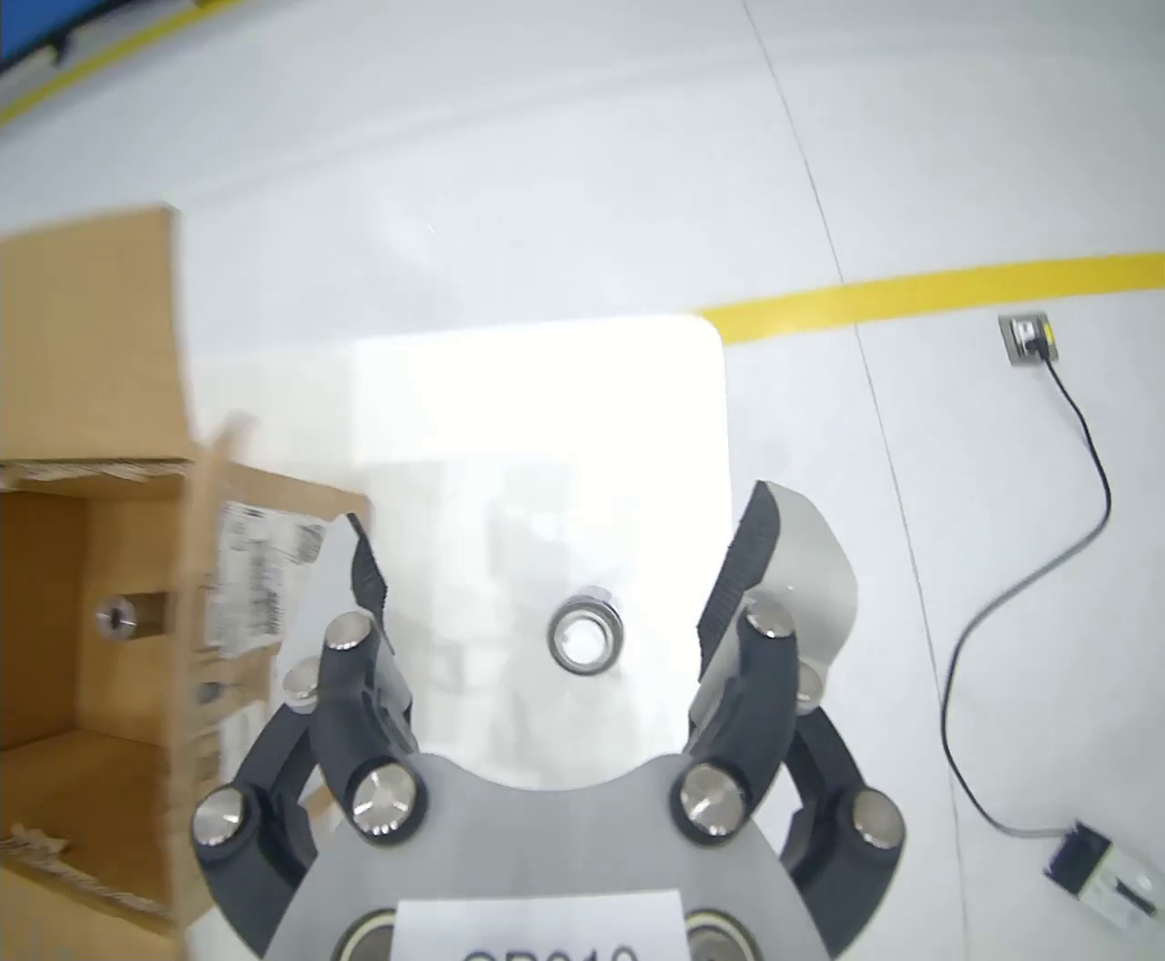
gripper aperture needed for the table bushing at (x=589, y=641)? That'd be about 4.1 cm.
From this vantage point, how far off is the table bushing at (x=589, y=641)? 23.6 cm or so.
